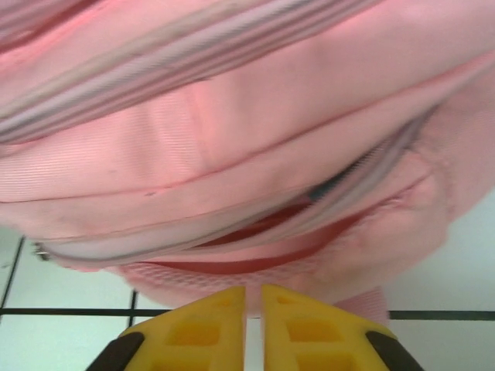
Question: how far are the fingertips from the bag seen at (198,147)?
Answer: approx. 50 mm

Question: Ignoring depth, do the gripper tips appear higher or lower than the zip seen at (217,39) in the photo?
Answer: lower

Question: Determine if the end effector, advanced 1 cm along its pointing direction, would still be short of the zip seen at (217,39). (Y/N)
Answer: Y

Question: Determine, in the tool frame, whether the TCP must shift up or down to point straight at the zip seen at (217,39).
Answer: up

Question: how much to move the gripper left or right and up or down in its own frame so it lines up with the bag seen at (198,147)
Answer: 17 mm left, 42 mm up

